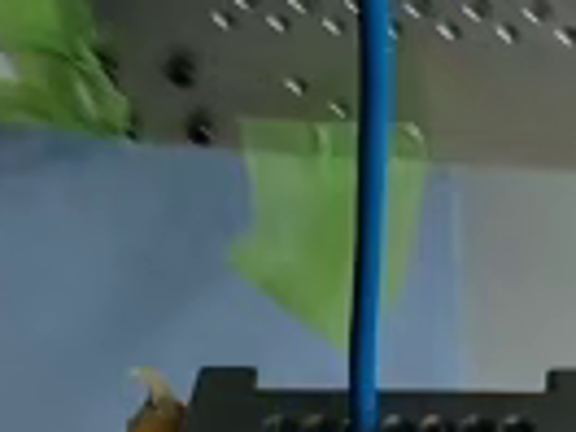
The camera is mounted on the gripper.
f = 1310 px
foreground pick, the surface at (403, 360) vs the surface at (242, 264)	The surface at (242, 264).
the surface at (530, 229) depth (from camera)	618 mm.
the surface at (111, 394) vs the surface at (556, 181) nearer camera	The surface at (556, 181).
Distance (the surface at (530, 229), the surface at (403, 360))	95 mm.
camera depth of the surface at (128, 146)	601 mm.
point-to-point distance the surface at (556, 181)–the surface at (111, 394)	259 mm.
